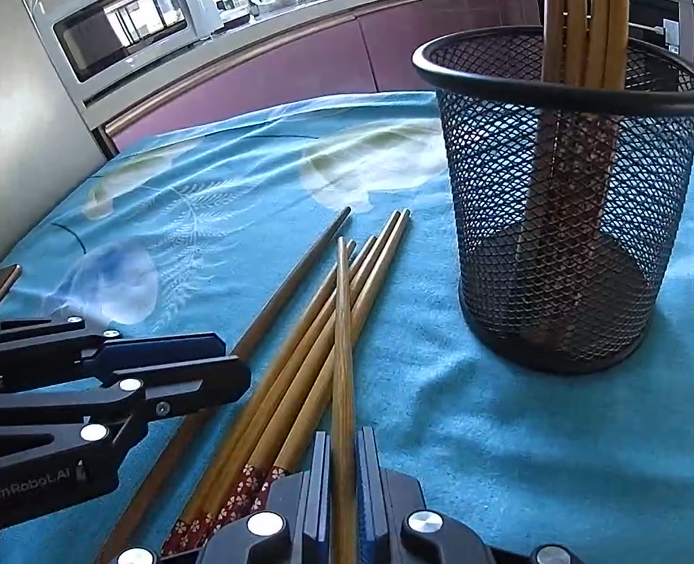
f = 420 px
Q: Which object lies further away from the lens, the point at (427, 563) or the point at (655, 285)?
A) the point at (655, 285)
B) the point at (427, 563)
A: A
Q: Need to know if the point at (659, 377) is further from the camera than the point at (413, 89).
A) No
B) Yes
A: A
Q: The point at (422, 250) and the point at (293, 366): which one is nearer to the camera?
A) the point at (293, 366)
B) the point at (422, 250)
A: A
